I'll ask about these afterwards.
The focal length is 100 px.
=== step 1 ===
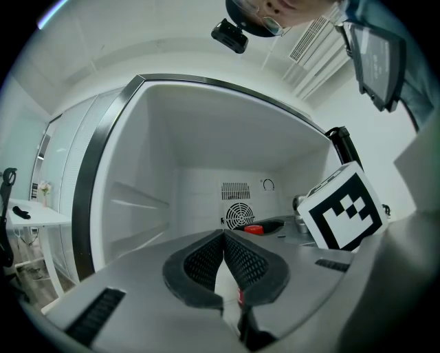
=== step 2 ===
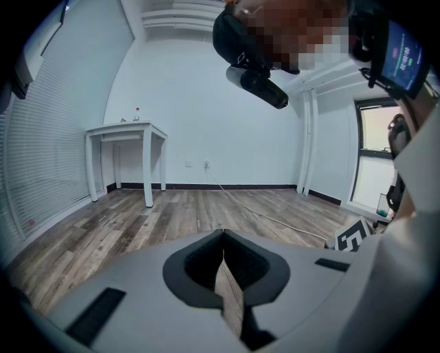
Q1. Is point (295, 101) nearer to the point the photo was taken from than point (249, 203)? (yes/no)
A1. no

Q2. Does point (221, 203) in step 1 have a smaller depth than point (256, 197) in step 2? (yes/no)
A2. yes

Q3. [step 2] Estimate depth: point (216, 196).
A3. 129.3 centimetres

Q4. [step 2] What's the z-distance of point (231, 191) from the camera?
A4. 153.6 centimetres

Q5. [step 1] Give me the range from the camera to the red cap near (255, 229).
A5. 14.9 centimetres

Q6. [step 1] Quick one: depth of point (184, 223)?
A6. 23.4 centimetres

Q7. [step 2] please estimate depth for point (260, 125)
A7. 154.9 centimetres

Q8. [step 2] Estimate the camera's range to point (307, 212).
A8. 94.5 centimetres

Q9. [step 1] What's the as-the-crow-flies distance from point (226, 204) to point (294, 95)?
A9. 219.4 centimetres

